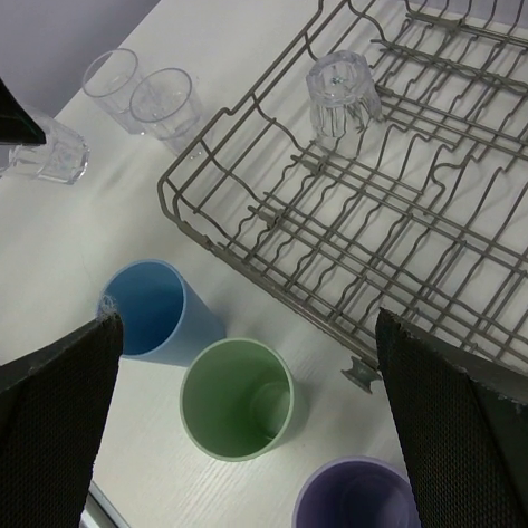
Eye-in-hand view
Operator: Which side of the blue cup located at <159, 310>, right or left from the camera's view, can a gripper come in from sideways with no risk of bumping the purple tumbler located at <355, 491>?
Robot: Left
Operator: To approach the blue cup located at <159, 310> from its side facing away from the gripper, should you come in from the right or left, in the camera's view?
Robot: Left
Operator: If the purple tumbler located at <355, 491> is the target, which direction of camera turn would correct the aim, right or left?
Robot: Right
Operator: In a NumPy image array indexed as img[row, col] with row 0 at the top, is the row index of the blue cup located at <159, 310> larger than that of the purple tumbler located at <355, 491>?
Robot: No
